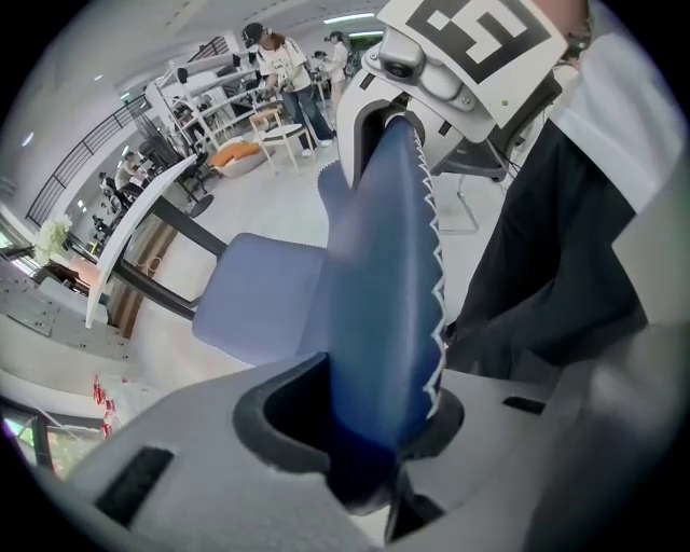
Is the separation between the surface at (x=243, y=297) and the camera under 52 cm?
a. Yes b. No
a.

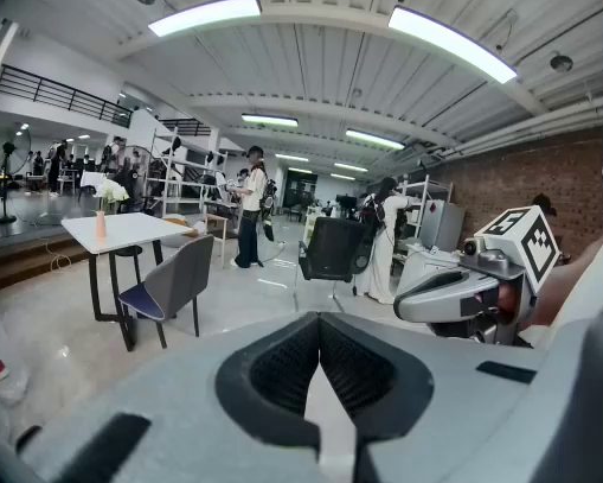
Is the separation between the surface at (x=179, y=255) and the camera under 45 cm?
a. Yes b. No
b.

